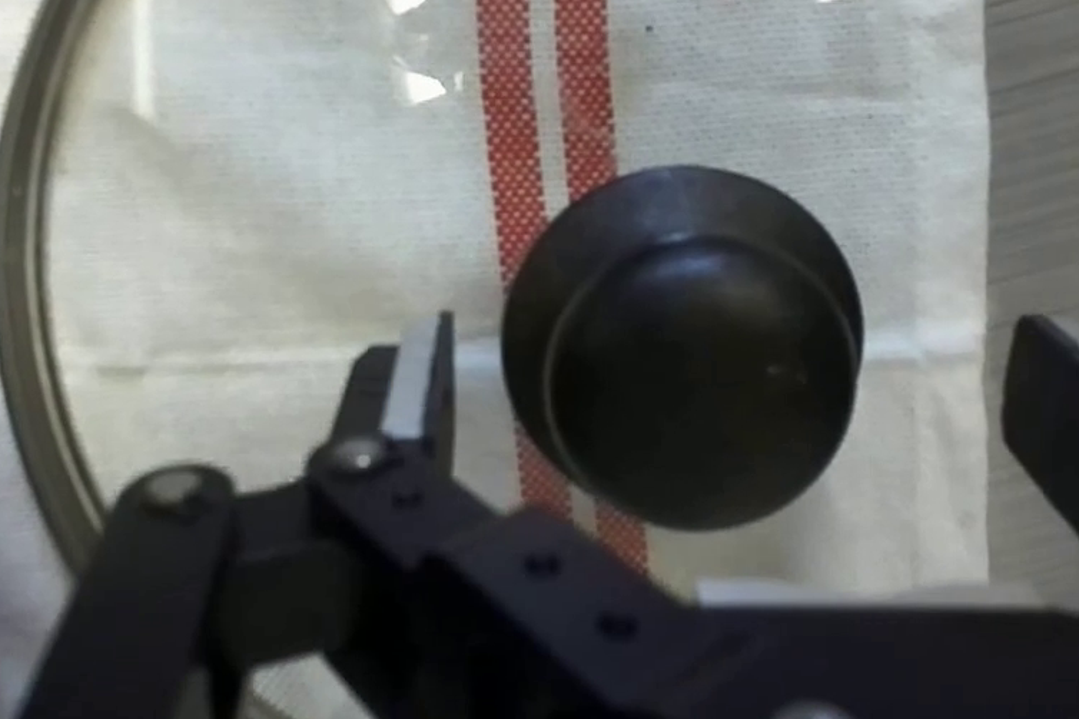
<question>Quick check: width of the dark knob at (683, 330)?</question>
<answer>Roughly 5.3 centimetres.</answer>
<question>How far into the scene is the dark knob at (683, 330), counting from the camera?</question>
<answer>Depth: 14.7 centimetres.</answer>
